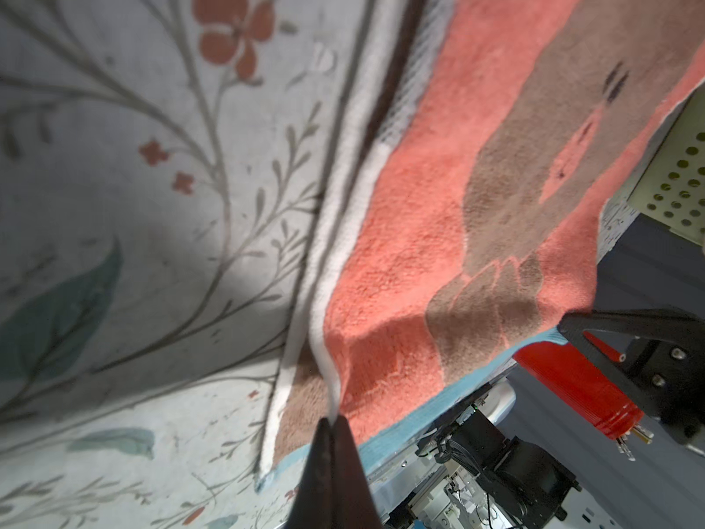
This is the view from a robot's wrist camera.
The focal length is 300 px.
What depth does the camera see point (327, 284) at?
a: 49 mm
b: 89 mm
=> b
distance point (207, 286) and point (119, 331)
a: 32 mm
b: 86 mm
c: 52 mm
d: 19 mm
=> d
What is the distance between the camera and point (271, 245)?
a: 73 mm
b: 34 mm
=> a
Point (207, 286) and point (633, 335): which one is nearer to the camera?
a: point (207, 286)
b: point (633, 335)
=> a
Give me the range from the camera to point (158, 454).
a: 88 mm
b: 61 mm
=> a
